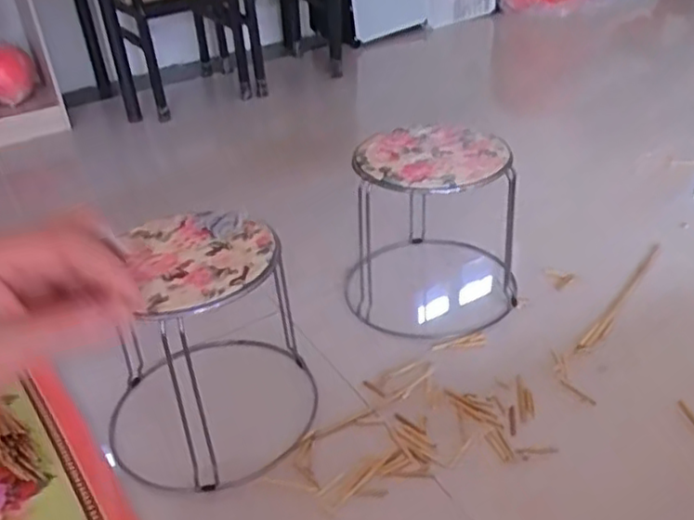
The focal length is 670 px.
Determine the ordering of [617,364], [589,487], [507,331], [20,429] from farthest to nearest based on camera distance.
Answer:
[507,331], [617,364], [20,429], [589,487]

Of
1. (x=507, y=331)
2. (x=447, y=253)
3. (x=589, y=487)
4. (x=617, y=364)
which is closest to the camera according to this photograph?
(x=589, y=487)

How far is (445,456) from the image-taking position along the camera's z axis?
1071 mm

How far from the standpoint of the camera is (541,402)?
1144 millimetres

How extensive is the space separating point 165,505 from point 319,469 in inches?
9.37

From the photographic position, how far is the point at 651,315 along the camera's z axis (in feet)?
4.284

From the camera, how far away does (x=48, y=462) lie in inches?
42.28

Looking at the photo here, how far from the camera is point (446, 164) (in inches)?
49.96

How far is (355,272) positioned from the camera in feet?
5.078

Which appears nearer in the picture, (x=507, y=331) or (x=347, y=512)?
(x=347, y=512)

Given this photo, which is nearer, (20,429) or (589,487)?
(589,487)

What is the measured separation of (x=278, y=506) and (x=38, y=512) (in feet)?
1.207

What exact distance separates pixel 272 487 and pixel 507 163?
69.9 cm

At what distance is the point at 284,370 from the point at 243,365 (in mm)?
83

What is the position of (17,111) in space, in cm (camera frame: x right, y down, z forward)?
(-121.6, -54.6, 245.1)

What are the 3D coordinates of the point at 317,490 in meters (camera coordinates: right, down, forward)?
(-0.046, 0.352, 1.021)

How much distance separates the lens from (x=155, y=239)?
1110 millimetres

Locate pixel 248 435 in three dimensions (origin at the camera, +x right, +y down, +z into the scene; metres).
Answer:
(-0.196, 0.348, 1.326)

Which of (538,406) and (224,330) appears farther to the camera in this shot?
(224,330)

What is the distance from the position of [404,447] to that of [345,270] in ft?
1.956

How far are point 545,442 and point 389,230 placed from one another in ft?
2.283

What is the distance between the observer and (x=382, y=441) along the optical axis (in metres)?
1.099

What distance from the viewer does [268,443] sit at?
4.362 ft
